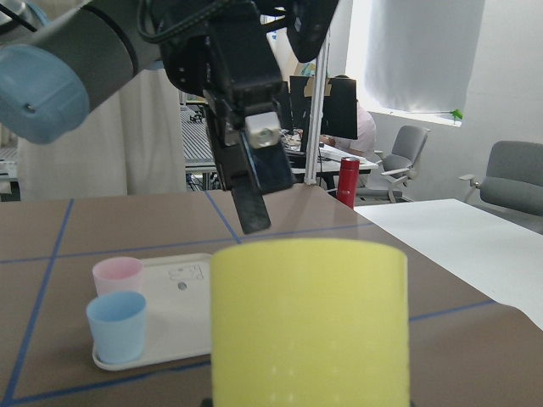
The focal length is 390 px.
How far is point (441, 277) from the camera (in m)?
0.824
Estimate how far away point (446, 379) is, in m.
0.548
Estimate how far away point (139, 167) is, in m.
1.780
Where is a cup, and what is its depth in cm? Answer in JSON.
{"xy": [115, 314], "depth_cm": 56.0}
